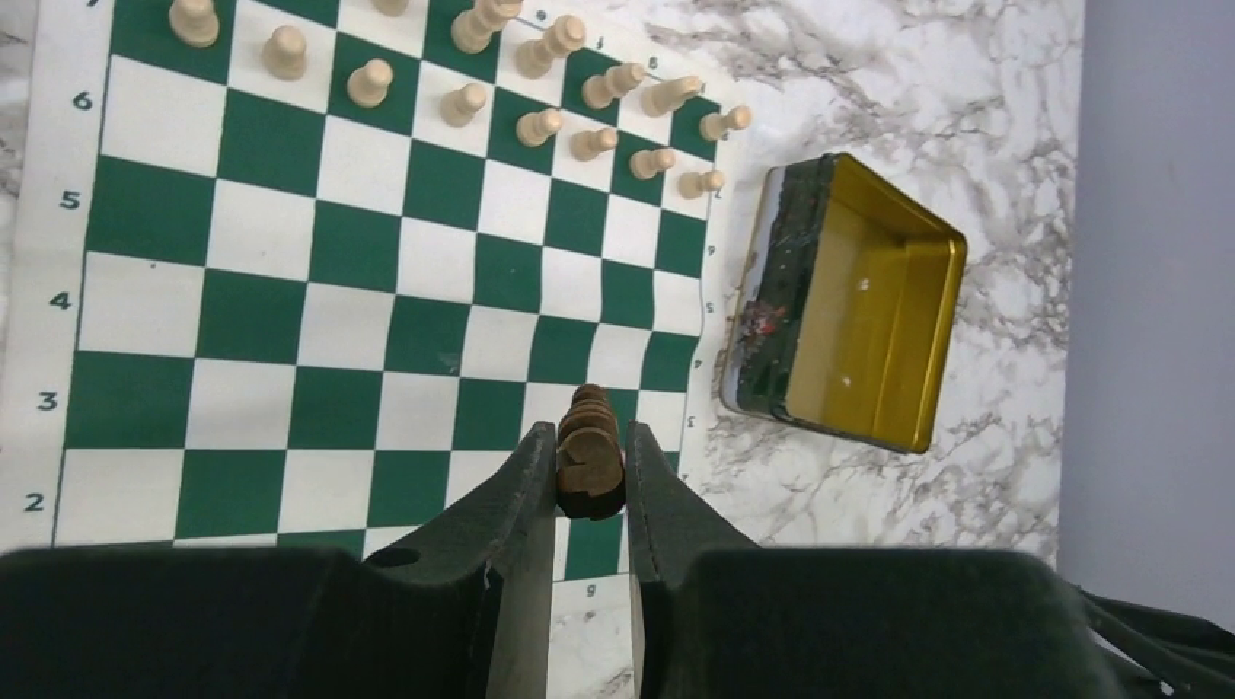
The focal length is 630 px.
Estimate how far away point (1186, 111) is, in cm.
64.4
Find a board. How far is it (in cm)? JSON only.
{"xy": [332, 283], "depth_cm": 27.7}
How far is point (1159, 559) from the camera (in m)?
0.693
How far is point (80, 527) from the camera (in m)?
0.235
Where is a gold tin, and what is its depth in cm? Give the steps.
Pixel: (855, 261)
Opposite edges: (821, 430), (878, 174)
Size in pixels = √((878 - 821)² + (430 - 174)²) = 262 px
Real size ≈ 18.6 cm
Depth = focal length × real size / size in pixels = 630 × 18.6 / 262 = 44.7 cm
